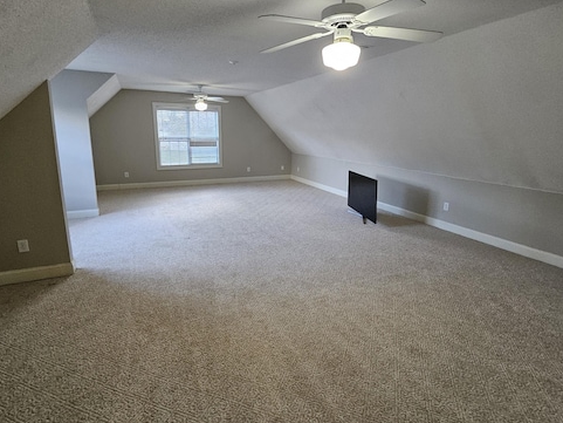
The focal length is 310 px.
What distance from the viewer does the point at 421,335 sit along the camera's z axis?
216 cm

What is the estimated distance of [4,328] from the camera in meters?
2.24

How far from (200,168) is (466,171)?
18.9ft

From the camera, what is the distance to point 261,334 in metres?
2.17

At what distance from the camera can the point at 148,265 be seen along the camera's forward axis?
3259 mm

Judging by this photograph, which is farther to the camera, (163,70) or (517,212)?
(163,70)

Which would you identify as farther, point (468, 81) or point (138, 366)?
point (468, 81)

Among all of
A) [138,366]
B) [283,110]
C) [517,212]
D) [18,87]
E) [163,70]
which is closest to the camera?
[138,366]

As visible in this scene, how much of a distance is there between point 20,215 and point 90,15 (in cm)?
183

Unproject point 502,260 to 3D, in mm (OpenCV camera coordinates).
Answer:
(2378, 517, 3326)

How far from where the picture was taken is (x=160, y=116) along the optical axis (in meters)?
7.01

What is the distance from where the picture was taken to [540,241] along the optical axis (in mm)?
3324

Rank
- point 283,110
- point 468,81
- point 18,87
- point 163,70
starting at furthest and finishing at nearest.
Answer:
point 283,110 → point 163,70 → point 468,81 → point 18,87

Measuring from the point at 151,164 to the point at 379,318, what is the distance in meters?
6.35

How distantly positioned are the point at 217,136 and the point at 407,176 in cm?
470

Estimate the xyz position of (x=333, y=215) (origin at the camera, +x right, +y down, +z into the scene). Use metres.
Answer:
(0.86, 0.04, 5.12)

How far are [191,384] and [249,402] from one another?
0.35 m

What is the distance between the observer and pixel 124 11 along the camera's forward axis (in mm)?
2157

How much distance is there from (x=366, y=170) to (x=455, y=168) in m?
1.92

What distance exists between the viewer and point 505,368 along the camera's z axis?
1856 mm

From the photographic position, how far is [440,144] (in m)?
3.84

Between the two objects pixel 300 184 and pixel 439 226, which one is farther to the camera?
pixel 300 184

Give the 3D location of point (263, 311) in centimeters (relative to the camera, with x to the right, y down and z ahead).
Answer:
(-13, 76, 245)
